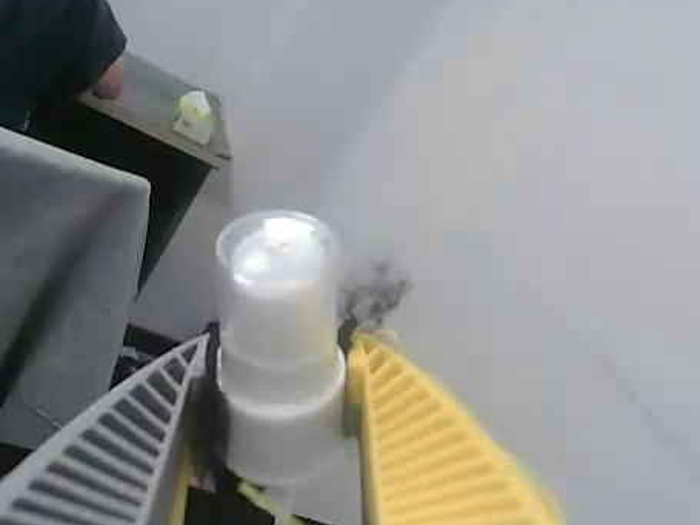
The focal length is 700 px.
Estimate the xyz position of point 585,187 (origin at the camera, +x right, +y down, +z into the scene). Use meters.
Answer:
(0.355, -0.115, 1.079)

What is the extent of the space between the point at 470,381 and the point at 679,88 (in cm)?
52.8

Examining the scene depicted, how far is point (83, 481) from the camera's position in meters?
0.090

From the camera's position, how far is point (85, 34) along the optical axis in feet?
3.343

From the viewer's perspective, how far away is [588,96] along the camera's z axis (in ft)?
3.789

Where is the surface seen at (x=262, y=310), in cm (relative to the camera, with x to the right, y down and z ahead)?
(-1.4, 0.8, 11.3)

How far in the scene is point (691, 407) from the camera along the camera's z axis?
82.2cm

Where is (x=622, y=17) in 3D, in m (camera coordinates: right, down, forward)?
(0.449, -0.405, 1.167)

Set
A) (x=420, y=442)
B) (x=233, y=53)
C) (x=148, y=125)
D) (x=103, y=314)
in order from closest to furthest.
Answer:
1. (x=420, y=442)
2. (x=103, y=314)
3. (x=148, y=125)
4. (x=233, y=53)

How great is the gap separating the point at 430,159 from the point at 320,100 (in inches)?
25.55

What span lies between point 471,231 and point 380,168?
1.408 feet

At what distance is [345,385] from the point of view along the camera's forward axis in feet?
0.424

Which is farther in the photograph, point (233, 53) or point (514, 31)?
point (233, 53)

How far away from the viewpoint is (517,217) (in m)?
1.180

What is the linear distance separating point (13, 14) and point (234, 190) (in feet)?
4.289

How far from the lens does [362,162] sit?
1.723 metres

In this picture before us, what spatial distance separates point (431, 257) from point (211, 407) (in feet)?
4.037

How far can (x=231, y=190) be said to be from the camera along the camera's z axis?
86.84 inches

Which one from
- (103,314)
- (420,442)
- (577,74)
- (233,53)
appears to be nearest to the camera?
(420,442)

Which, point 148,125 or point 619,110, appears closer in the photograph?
point 619,110

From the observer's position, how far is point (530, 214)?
1.157 m

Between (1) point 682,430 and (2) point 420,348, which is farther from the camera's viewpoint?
(2) point 420,348

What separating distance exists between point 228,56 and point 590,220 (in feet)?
5.193
